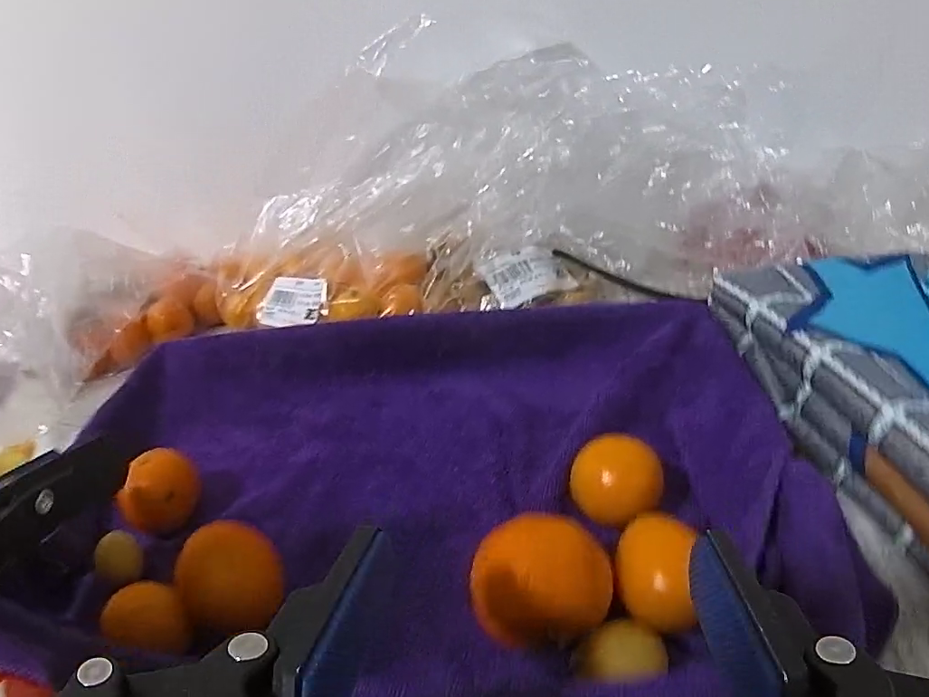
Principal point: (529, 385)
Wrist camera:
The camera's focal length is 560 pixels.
> where is the mandarin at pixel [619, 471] relative to the camera? answer as x, y, z in inches, using x forward, y right, z up.
(7.6, 1.1, -1.0)
